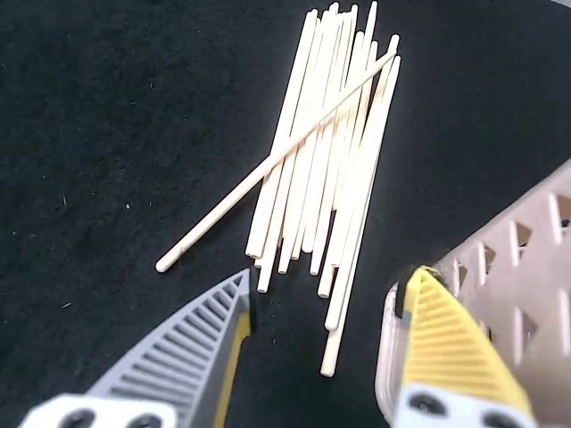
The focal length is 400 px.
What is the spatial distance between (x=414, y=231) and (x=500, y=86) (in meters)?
0.154

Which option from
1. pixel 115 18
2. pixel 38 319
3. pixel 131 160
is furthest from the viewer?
pixel 115 18

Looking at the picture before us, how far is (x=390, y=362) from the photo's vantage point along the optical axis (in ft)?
0.592

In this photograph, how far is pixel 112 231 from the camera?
195 millimetres

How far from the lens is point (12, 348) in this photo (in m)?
0.164

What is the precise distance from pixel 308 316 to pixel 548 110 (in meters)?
0.239

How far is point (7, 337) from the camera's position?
0.166 m

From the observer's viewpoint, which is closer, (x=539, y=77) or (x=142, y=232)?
(x=142, y=232)

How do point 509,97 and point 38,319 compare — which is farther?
point 509,97

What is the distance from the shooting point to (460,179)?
0.244m

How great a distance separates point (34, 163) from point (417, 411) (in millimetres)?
211

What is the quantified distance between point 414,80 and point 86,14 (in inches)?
8.84

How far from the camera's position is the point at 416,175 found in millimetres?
240

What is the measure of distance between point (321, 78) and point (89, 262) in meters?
0.173

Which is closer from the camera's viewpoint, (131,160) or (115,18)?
(131,160)

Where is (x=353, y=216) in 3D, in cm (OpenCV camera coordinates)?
(3.6, 0.1, 21.0)

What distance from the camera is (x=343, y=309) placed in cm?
19.0

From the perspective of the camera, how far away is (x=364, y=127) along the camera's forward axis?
24.3 centimetres

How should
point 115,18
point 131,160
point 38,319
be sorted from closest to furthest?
point 38,319 < point 131,160 < point 115,18

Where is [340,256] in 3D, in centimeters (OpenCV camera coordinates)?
(2.7, 2.1, 19.8)

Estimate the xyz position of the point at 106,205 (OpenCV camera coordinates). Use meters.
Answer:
(-0.089, -0.004, 0.201)

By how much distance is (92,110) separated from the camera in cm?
22.9

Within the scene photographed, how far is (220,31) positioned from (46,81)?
0.375 ft
